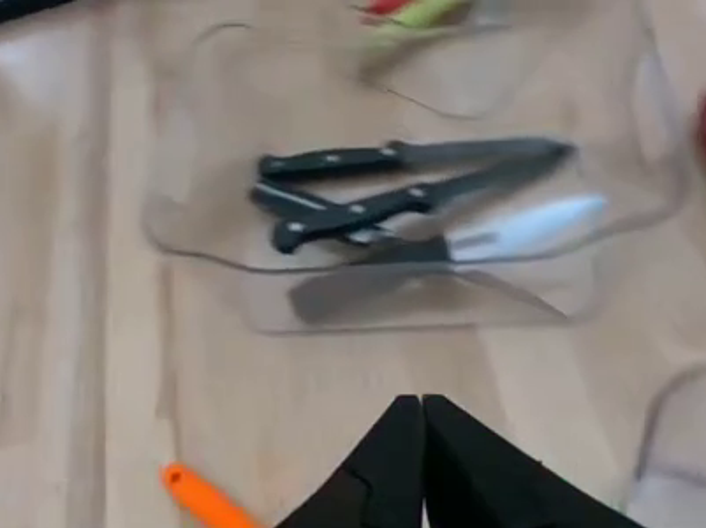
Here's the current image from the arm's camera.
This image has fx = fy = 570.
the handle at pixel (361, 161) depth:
40.0 centimeters
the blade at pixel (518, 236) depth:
32.6 centimeters
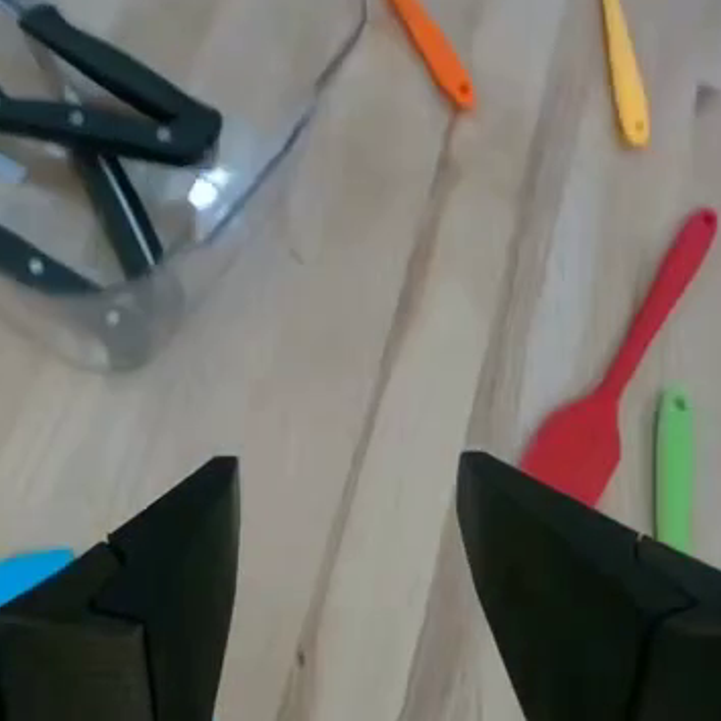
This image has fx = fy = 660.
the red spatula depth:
28.9 centimeters
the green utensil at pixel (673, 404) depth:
30.8 centimeters
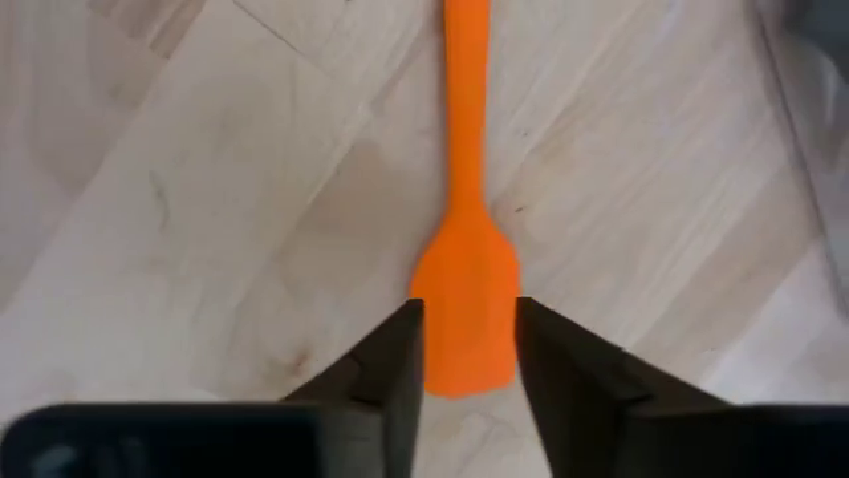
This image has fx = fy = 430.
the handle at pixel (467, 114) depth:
12.2 centimeters
